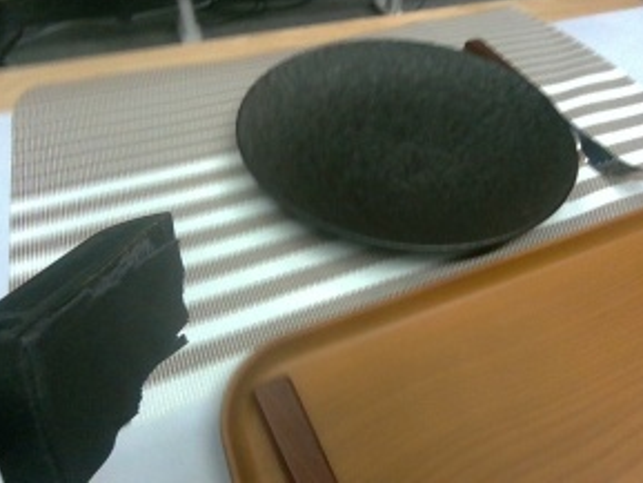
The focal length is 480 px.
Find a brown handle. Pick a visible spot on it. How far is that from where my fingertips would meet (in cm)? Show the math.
Where the fingertips would meet: at (415, 248), depth: about 11.4 cm
Brown handle: at (292, 437), depth: about 18.5 cm
Ahead = object depth - fingertip depth = 18.5 - 11.4 = 7.1 cm
Right of the fingertips: about -4.1 cm
Down from the fingertips: about 7.7 cm
Total distance = sqrt(ahead^2 + right^2 + down^2) = sqrt(7.1^2 + (-4.1)^2 + 7.7^2) = 11.2 cm
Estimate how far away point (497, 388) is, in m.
0.207
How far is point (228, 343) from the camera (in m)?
0.213
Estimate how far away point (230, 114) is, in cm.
33.1
